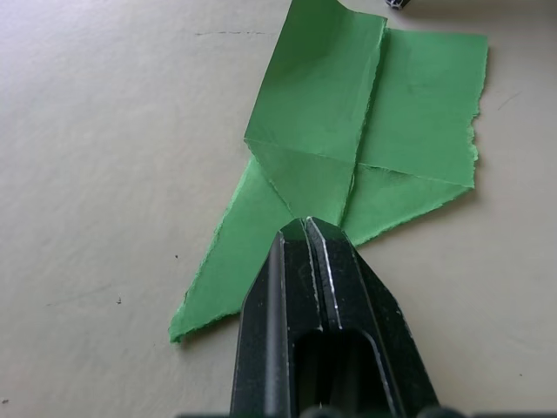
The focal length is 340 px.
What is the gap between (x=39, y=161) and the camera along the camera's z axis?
0.128 metres

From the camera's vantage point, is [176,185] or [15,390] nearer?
[15,390]

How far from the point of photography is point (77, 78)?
0.493ft

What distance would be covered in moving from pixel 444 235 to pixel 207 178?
0.079m

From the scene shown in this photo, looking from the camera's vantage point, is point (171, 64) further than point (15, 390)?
Yes

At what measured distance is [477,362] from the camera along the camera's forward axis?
84 mm

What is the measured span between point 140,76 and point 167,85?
0.015 metres

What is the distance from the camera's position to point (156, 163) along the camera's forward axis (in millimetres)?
124

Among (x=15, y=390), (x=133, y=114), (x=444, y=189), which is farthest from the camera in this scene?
(x=133, y=114)

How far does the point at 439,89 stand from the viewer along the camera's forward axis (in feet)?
0.427

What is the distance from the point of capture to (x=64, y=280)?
10.4cm

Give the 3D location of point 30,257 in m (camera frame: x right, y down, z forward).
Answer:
(-0.080, 0.016, 0.108)

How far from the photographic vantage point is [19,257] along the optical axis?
10.8cm

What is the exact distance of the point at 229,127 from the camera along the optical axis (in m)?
0.130

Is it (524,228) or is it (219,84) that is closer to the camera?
(524,228)

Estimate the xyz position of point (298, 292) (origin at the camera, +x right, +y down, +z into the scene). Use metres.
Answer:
(0.004, 0.016, 0.064)

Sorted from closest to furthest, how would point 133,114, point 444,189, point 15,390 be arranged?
point 15,390, point 444,189, point 133,114

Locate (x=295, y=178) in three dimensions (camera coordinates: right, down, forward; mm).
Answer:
(6, -10, 115)

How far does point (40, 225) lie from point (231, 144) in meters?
0.070

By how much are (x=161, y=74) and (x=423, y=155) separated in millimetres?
112

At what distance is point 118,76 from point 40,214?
2.74 inches

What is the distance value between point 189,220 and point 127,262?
23 mm

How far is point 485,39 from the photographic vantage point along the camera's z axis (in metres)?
0.141
